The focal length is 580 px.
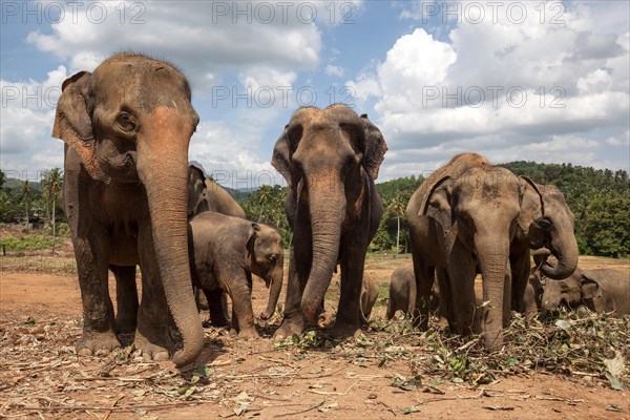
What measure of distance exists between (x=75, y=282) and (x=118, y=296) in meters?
15.9

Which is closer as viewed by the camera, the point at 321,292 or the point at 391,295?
the point at 321,292

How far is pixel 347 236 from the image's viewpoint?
7.74 meters

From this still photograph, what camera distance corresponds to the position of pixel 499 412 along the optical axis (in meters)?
4.77

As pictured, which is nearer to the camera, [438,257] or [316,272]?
[316,272]

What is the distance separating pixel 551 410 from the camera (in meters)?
4.88

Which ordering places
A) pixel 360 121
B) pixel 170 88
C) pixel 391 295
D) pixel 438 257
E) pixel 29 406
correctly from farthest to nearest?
pixel 391 295 → pixel 438 257 → pixel 360 121 → pixel 170 88 → pixel 29 406

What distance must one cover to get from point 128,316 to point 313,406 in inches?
180

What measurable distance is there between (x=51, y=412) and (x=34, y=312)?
9358 millimetres

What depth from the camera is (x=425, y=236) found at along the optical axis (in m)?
9.47

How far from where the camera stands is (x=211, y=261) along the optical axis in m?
8.93

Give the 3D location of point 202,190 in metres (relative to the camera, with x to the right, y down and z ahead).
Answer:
(-2.37, -0.41, 12.09)

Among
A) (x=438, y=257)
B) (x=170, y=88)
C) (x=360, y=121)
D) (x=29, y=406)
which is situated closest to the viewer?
(x=29, y=406)

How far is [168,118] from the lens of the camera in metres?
5.38

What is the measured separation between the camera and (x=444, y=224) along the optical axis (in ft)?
25.0

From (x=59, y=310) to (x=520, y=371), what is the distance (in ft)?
37.7

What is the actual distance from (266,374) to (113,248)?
9.40ft

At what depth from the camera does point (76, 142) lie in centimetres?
608

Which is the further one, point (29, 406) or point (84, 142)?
point (84, 142)

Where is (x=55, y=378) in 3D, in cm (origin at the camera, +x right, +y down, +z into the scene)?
(-244, 158, 540)

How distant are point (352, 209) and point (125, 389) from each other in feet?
11.7

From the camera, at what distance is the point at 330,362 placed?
625 centimetres

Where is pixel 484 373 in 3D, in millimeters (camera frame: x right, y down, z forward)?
(1657, 1595, 5629)
